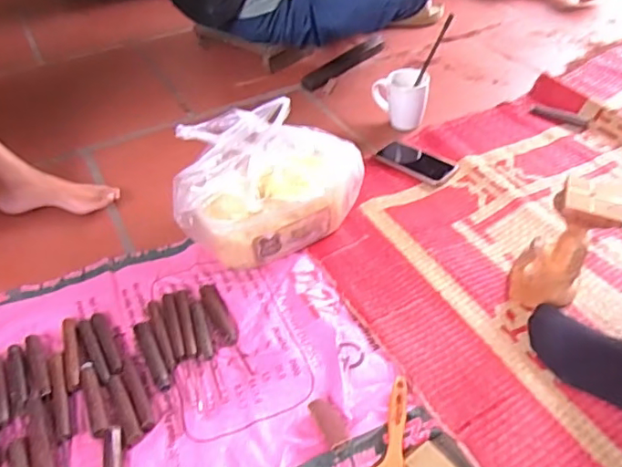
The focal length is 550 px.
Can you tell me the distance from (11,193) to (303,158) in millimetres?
541

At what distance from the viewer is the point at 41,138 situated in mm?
1164

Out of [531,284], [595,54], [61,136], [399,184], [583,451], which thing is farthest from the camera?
[595,54]

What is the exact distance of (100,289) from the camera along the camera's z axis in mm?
838

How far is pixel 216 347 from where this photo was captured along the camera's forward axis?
74.6cm

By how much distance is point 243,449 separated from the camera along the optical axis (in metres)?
0.64

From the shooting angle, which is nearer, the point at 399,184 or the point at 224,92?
the point at 399,184

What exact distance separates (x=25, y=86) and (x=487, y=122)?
1.05m

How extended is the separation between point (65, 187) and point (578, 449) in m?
0.88

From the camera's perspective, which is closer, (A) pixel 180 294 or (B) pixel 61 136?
(A) pixel 180 294

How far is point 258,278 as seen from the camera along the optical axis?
83.9cm

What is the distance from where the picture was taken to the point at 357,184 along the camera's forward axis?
890mm

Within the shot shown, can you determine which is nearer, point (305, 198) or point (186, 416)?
point (186, 416)

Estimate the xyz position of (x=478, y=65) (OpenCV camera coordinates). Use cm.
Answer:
(41.6, -41.8, 136.5)

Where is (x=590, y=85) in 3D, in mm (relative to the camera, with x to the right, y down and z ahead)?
(633, -336, 1243)

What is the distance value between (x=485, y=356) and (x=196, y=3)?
3.399 ft

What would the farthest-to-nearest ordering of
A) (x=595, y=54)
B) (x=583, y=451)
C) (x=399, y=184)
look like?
(x=595, y=54) > (x=399, y=184) > (x=583, y=451)

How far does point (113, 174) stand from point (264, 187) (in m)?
0.38

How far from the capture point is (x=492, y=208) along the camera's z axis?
948 millimetres

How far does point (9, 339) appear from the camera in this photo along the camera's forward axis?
764 millimetres

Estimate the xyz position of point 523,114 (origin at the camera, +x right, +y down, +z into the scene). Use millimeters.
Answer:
(446, -250, 1154)

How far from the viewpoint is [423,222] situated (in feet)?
3.03

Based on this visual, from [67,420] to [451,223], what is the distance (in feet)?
2.10
